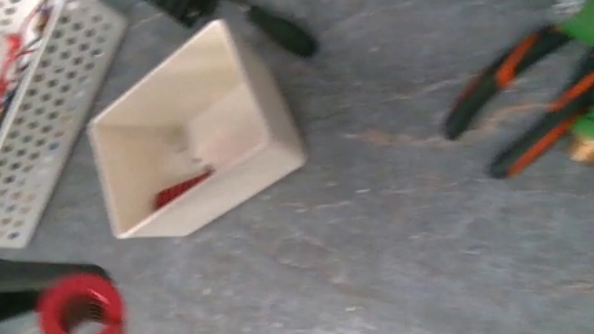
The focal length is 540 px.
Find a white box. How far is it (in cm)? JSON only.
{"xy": [191, 134], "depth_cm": 46.1}
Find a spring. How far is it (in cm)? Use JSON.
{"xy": [81, 315], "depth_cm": 20.3}
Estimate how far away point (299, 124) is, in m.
0.406
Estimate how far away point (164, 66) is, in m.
0.391
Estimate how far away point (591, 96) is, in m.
0.283
